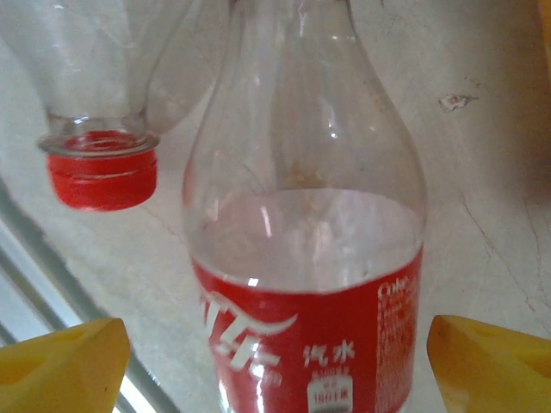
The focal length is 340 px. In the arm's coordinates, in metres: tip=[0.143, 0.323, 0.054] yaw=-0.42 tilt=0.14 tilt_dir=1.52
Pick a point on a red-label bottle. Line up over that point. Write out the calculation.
Red-label bottle: at (310, 285)
Going straight down, the gripper lands at: (276, 335)
Offset right in the image ~ 0.007 m
Offset up in the image ~ 0.027 m
Image right, in the arm's axes = (cos(yaw), sin(yaw)) = (cos(-0.42), sin(-0.42)) = (0.913, -0.408)
Image up, in the arm's axes = (-sin(yaw), cos(yaw)) = (0.408, 0.913)
Move = offset right * image right + offset up * image up = 0.007 * (0.913, -0.408) + 0.027 * (0.408, 0.913) = (0.017, 0.022) m
Goal = tip + move = (0.143, 0.323) + (0.017, 0.022) = (0.160, 0.345) m
Length of the move = sqrt(0.017**2 + 0.022**2) = 0.028 m
Lined up to begin with (within 0.02 m)? 0.028 >= 0.02, so no
